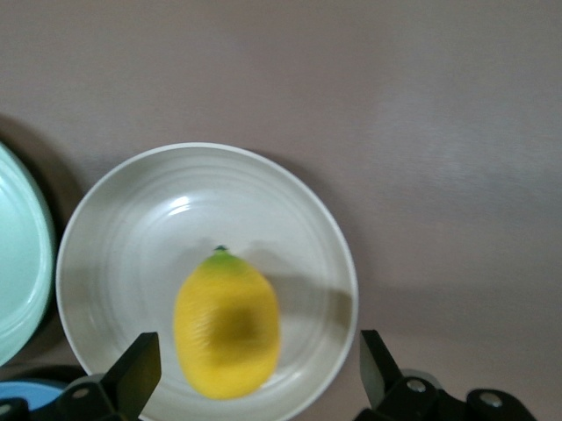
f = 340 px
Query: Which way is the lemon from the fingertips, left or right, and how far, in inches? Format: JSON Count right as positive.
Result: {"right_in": -0.7}
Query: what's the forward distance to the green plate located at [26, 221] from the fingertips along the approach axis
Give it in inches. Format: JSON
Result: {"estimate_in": 3.3}
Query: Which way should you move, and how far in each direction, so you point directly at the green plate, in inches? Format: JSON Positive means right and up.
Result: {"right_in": -6.8, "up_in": 1.7}
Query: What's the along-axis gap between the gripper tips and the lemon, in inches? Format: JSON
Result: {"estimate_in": 0.6}
